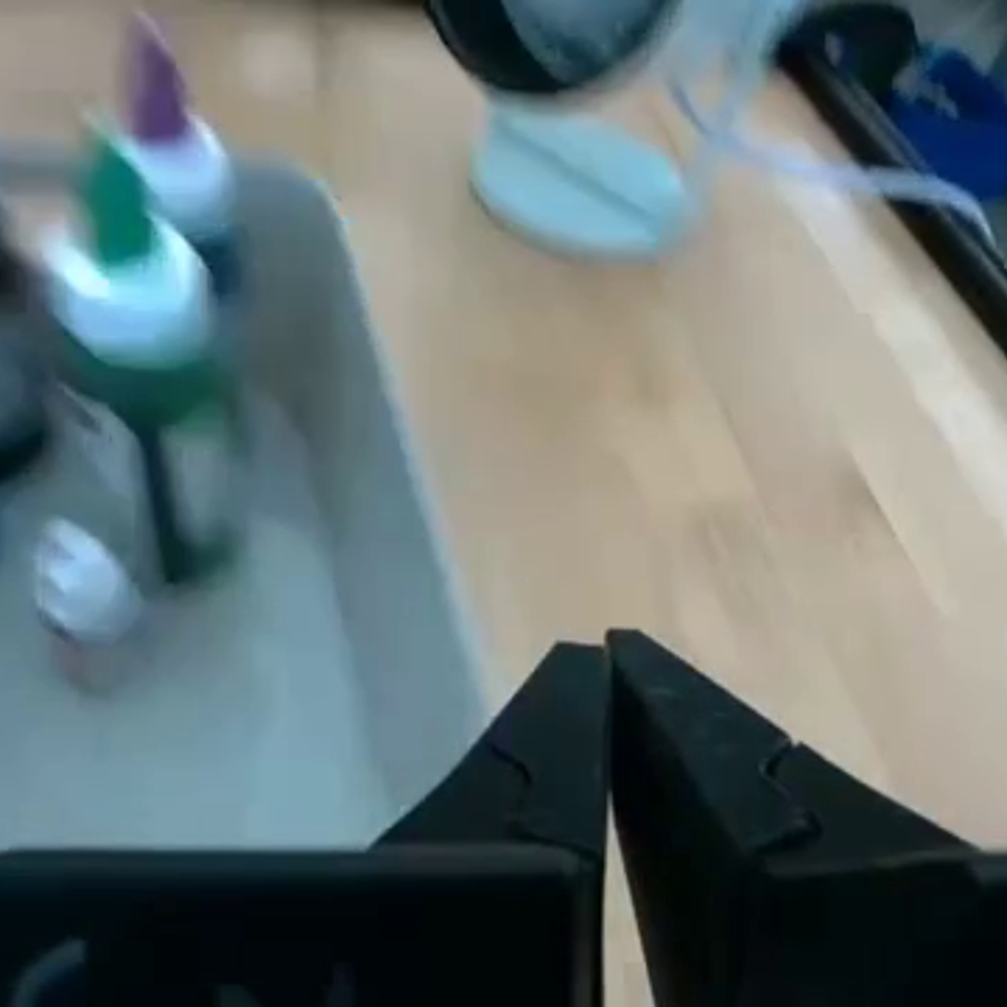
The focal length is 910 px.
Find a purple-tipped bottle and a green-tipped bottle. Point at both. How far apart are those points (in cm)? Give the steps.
Purple-tipped bottle: at (166, 141), depth ≈ 19.5 cm
Green-tipped bottle: at (155, 393), depth ≈ 18.3 cm
Offset across the image ≈ 5.6 cm
Depth offset = 19.5 - 18.3 = 1.2 cm
Straight-line distance = sqrt(offset across the image^2 + depth offset^2) = sqrt(5.6^2 + 1.2^2) = 5.7 cm
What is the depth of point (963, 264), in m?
0.441
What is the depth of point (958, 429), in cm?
36.8
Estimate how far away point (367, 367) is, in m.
0.224
